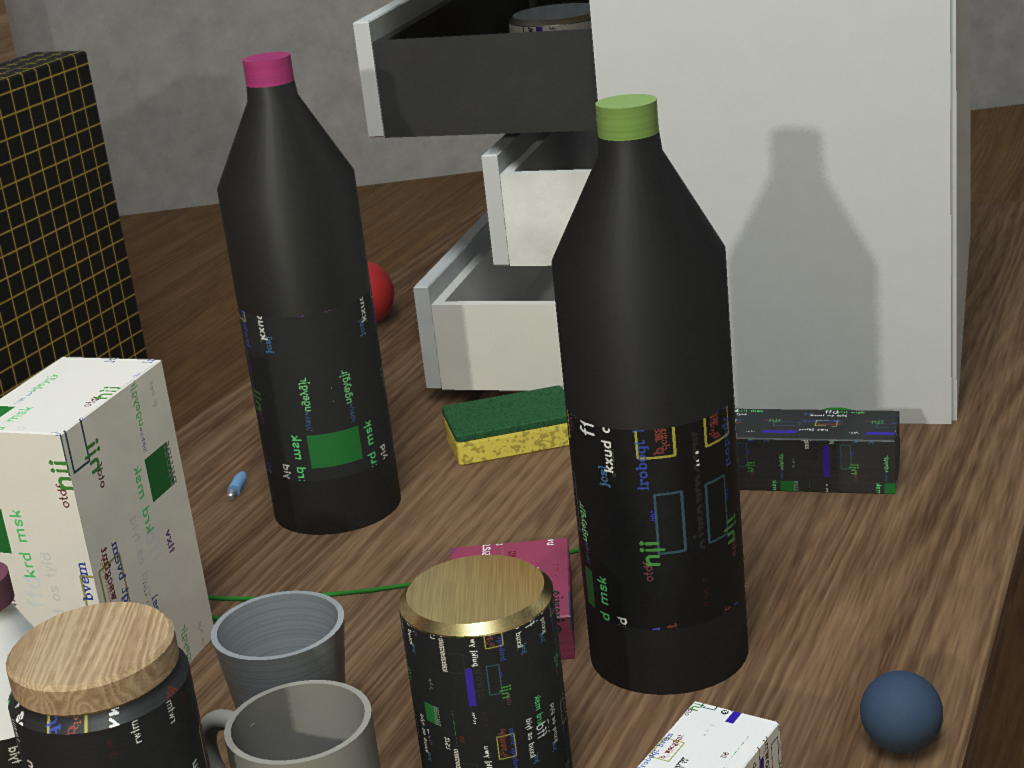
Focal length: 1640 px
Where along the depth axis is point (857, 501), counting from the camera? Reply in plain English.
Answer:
The distance from the camera to point (857, 501) comes out to 1.06 m.
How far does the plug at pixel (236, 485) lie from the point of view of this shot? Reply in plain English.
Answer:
The distance from the camera to the plug at pixel (236, 485) is 1.16 m.
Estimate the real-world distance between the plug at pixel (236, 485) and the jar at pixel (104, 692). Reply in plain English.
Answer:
The segment joining the plug at pixel (236, 485) and the jar at pixel (104, 692) has a length of 0.51 m.
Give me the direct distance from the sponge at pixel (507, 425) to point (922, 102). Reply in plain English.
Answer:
The segment joining the sponge at pixel (507, 425) and point (922, 102) has a length of 0.36 m.
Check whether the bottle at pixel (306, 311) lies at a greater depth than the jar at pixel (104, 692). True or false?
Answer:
true
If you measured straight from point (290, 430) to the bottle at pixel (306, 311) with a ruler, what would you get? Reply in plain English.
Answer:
Measured point to point, point (290, 430) and the bottle at pixel (306, 311) are 0.08 m apart.
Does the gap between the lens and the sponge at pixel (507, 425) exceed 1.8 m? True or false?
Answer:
false
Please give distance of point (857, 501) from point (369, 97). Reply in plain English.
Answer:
Taking depth into account, point (857, 501) and point (369, 97) are 0.45 m apart.
